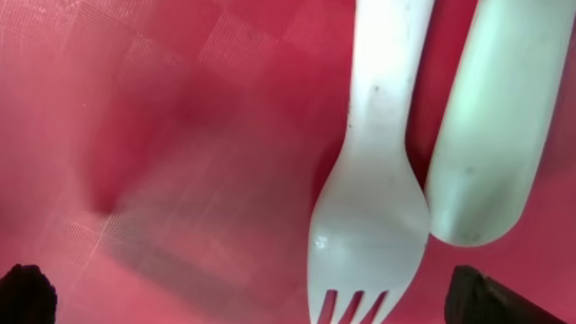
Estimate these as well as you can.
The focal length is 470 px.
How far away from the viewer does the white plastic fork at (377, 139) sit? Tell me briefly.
Looks like 9.5 cm.
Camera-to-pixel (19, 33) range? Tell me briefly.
About 8.7 cm.
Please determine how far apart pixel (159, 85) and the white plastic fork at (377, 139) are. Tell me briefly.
~4.6 cm
